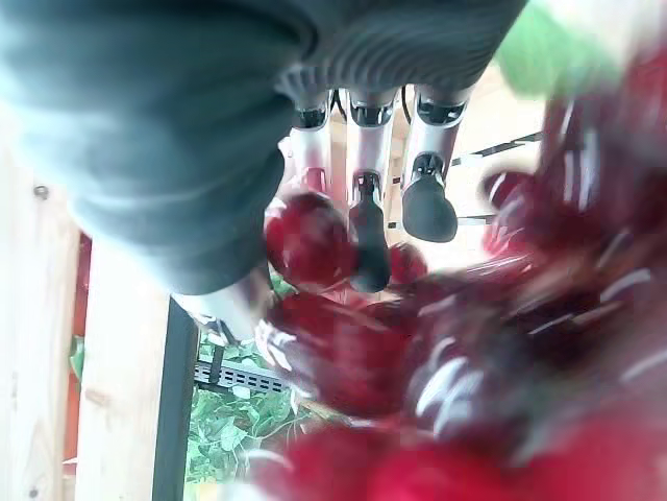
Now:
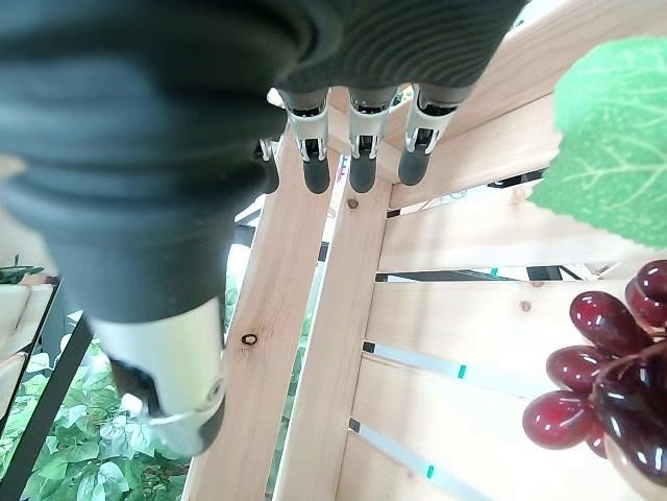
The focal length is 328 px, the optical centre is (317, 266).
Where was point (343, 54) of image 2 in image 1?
on the gripper
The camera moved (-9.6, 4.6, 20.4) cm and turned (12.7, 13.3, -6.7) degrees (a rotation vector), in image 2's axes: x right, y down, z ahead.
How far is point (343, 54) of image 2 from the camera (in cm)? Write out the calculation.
Match in image 1: it moves with the camera, so can't triangulate
Depth ≈ 7.0 cm
